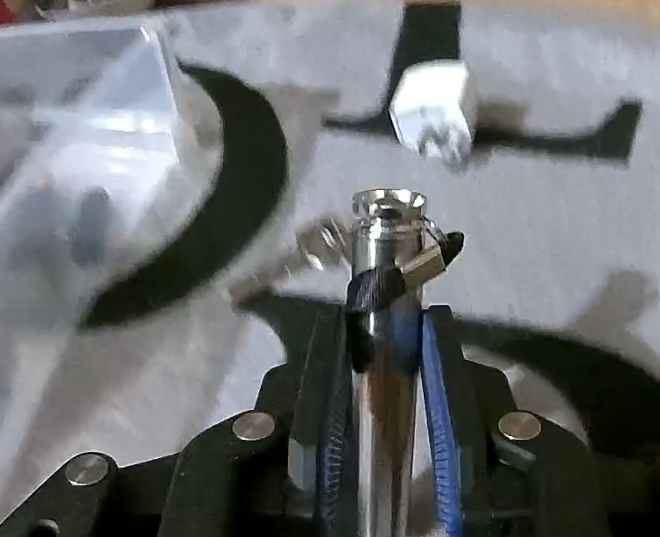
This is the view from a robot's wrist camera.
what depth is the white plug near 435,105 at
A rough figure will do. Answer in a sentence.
From the viewpoint of this photo, the white plug near 435,105 is 24 centimetres away.
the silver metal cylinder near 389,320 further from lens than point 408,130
No
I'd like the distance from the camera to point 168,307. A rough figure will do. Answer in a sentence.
From where the picture was taken, point 168,307 is about 22 centimetres away.
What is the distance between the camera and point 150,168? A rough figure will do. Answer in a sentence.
The z-distance from the camera to point 150,168 is 27 centimetres.
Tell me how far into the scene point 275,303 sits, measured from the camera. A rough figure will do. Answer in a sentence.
Seen from the camera, point 275,303 lies at a depth of 22 centimetres.
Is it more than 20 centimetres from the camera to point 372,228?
No
